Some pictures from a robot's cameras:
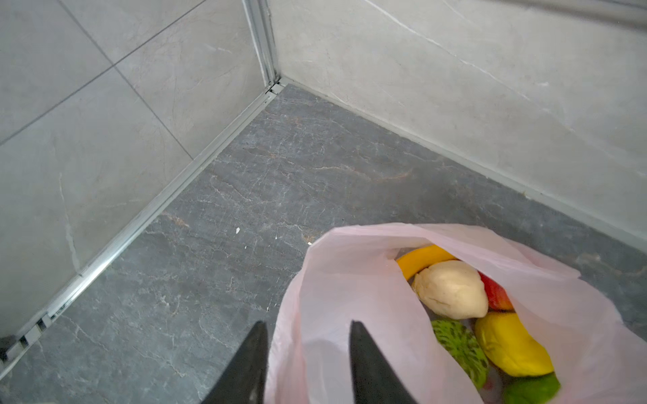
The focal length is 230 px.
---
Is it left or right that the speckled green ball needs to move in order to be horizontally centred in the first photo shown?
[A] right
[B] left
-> [B] left
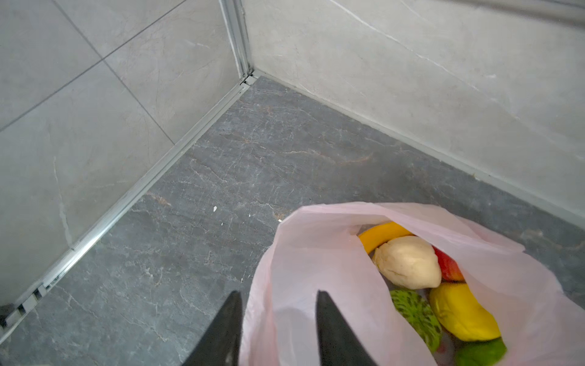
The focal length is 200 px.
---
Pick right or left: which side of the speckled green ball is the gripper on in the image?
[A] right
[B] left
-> [B] left
